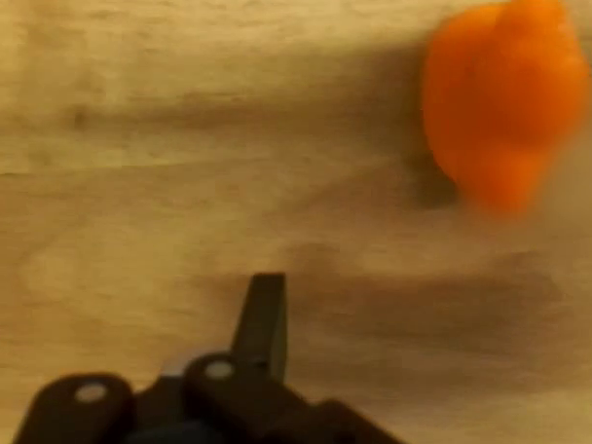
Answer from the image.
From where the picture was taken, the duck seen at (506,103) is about 139 mm away.
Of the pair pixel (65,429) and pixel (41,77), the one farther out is pixel (41,77).
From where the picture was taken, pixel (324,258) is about 198 mm away.
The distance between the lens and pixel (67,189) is 195 mm.
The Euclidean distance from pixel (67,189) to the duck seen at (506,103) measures 118 mm.
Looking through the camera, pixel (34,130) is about 191 mm away.
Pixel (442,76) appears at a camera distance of 164 mm.
